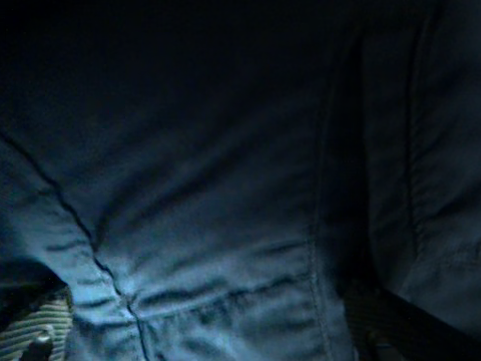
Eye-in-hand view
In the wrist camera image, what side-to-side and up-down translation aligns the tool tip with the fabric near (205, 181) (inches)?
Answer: 0.0 inches to the right, 1.4 inches up
